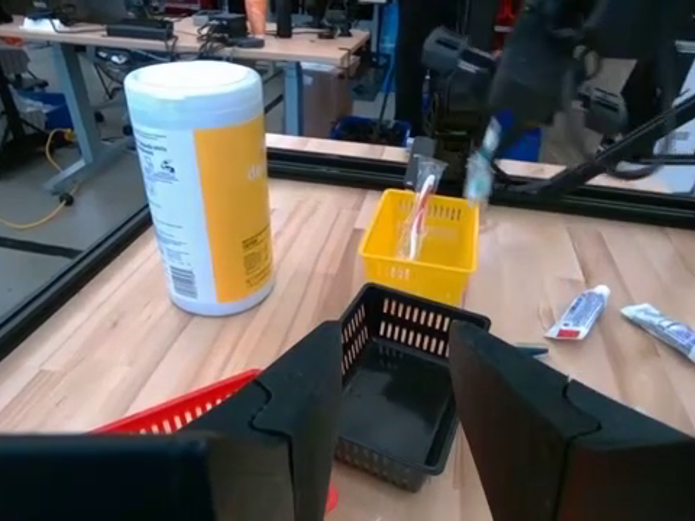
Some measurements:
Q: By how much, and which way, is the black bin located at (x=398, y=420) off to the side of the gripper in centimeters? No need to be exact. Positive means right.
A: +2
Q: Left or right of the claw is the yellow bin located at (x=433, y=275)?
A: right
Q: Using the camera on my hand, how far up or down is the black bin located at (x=398, y=420) from where I point in centimeters? No need to be exact. Positive means down.
A: +18
